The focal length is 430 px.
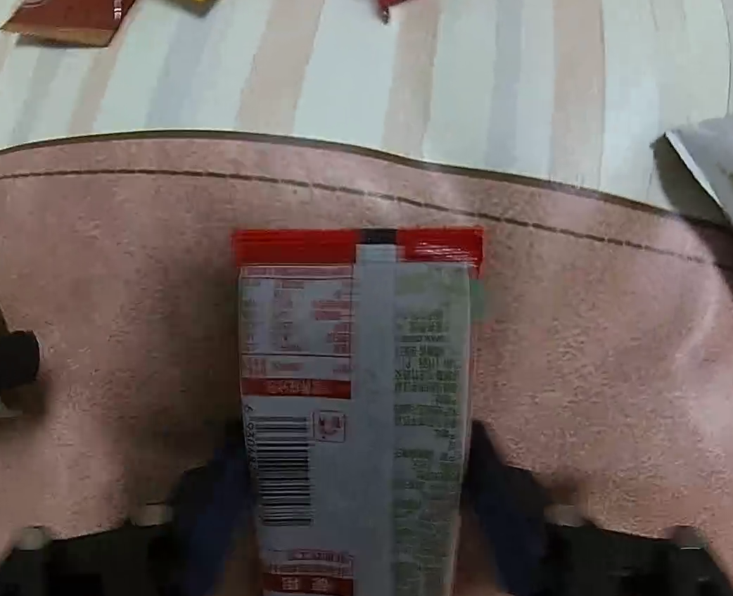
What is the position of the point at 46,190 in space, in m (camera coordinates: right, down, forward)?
(-0.113, -0.040, 0.121)

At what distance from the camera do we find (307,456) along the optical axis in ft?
0.288

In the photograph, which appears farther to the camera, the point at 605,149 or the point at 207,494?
the point at 605,149

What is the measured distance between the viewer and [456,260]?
3.37 inches

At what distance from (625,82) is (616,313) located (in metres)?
0.074

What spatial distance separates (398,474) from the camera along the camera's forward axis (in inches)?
3.44

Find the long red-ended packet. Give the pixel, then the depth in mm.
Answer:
(361,404), 87 mm

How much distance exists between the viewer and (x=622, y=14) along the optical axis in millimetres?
107

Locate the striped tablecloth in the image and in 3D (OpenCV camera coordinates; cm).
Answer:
(361, 73), at (-0.1, -6.6, 11.5)

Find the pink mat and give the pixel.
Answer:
(607,333)

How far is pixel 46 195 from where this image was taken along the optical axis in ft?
0.395

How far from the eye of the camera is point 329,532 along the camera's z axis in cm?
8.9

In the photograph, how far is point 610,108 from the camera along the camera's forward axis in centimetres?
10.9

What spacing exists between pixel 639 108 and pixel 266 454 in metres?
0.145

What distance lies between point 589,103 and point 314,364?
0.109 m

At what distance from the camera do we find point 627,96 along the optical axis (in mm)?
108

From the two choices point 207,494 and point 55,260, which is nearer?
point 207,494

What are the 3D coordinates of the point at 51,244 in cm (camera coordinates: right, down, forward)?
(-10.7, -2.0, 11.9)

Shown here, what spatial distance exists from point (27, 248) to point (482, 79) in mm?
161

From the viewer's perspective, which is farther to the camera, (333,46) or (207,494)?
(333,46)
